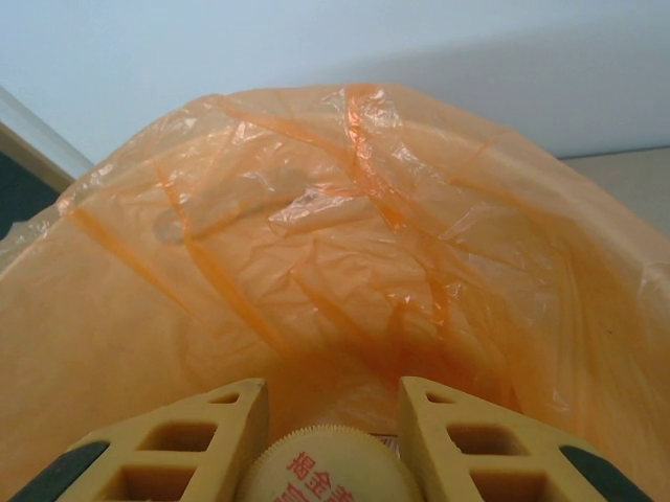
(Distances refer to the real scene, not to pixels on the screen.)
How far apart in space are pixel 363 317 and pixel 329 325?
0.029 m

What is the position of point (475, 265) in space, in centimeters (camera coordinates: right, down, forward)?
(5.7, 0.7, 16.3)

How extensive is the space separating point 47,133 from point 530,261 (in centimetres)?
65.4

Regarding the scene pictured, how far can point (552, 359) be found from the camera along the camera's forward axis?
151 millimetres

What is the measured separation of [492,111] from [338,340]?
0.291 meters

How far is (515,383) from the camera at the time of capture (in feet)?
0.683

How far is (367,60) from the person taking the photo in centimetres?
40.4

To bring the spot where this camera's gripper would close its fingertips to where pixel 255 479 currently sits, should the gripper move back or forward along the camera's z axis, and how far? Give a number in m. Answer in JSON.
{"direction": "back", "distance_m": 0.033}

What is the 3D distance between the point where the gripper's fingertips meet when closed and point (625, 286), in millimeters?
72

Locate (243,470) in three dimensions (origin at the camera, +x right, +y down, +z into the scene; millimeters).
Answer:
(-12, 31, 57)

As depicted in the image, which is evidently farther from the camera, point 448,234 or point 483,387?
point 483,387

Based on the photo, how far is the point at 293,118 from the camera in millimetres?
160

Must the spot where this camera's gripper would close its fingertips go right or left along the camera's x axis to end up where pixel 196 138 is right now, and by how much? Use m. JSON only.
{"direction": "left", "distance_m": 0.059}

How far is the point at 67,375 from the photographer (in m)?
0.205

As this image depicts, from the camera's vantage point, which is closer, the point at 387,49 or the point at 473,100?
the point at 387,49

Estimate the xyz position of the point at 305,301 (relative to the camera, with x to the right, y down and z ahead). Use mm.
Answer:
(-19, 37, 287)

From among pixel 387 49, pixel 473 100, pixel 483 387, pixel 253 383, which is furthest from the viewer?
pixel 473 100

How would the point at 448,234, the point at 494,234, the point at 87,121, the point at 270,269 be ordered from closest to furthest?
the point at 494,234 → the point at 448,234 → the point at 270,269 → the point at 87,121

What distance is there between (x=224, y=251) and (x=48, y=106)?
0.459 metres

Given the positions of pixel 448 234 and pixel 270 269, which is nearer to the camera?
pixel 448 234

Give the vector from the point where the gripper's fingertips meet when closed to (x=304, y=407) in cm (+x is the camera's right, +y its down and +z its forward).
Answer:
(-2.6, 11.0, 27.8)

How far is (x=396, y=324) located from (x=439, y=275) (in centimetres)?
10.4

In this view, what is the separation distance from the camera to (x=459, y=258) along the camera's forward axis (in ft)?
0.555

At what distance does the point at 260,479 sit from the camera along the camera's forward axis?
6.4cm

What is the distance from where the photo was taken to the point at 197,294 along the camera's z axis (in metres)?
0.244

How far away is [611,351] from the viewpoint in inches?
4.57

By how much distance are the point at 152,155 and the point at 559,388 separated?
0.190 meters
